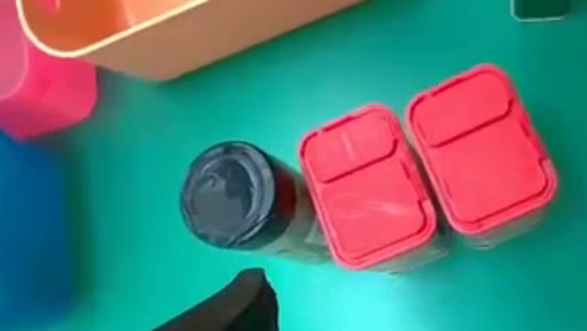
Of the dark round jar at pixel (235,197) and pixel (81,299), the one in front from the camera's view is the dark round jar at pixel (235,197).
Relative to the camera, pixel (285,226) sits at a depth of 25 centimeters.
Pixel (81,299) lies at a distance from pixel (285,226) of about 20 centimeters.
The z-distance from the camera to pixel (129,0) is 42 centimeters.
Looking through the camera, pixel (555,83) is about 32 centimeters away.
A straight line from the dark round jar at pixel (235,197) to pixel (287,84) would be 14 centimeters long.
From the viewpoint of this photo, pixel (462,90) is 25 centimeters away.
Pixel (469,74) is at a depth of 25 centimeters.
